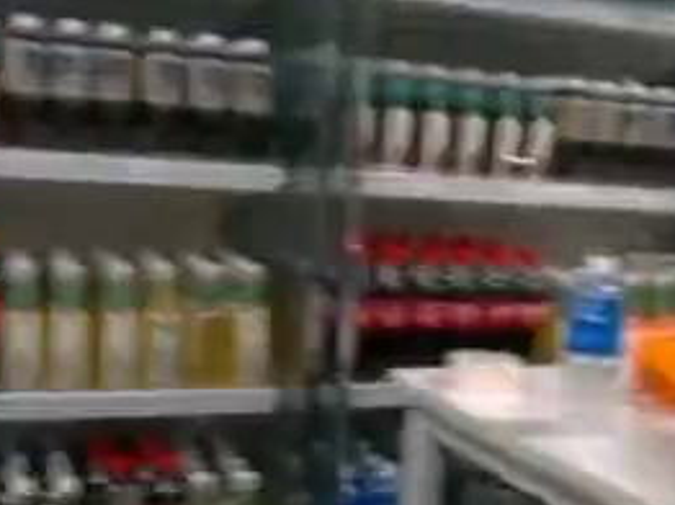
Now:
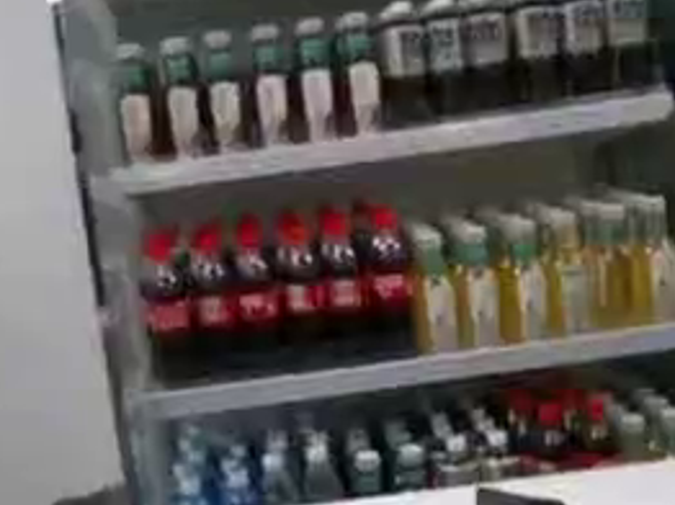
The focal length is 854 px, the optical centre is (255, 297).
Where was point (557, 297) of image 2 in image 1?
[146, 349]
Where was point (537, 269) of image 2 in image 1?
[130, 317]
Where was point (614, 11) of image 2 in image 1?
[240, 77]
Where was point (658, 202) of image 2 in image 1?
[259, 269]
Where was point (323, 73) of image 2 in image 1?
out of view
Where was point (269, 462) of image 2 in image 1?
out of view
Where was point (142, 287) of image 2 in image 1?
out of view
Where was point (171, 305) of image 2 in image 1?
out of view
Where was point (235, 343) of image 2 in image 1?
out of view
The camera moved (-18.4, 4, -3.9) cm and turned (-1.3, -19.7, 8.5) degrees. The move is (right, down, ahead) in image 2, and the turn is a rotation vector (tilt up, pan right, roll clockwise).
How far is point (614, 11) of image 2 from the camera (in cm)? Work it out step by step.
Match in image 1: (240, 77)
Lens distortion: small
Corrected for the turn = (240, 77) rotated by (1.3, 19.7, -8.5) degrees = (507, 27)
Shift in x = 507 - 614 = -107 px
Pixels from centre = 507 - 255 = 252 px
Depth = (focal length × move right - pixels from centre × move ahead) / shift = (854 × (-18.4) - 252 × (-3.9)) / (-107) = (-15713.6 - (-982.8)) / (-107) = -14730.8 / (-107) = 137.7 cm
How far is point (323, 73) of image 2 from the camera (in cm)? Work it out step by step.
Match in image 1: out of view, so can't triangulate
Estimated depth ≈ 134.8 cm
